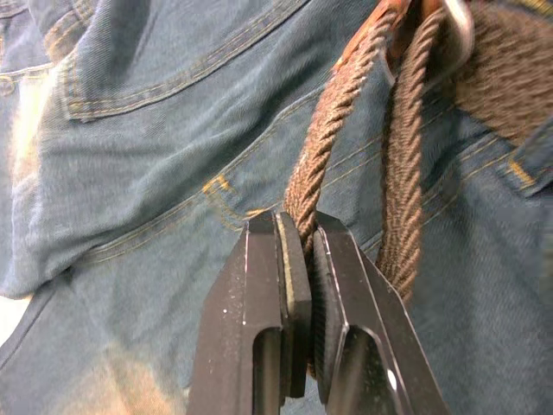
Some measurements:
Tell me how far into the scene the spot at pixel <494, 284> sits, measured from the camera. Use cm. About 11.9 cm
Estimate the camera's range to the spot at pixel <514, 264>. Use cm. About 11.5 cm
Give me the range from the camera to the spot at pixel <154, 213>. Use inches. About 7.8 in
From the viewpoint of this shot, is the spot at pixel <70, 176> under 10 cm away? No
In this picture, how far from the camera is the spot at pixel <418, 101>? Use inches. About 3.8 in
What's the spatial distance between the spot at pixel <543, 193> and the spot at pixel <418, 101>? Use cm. About 5.6 cm
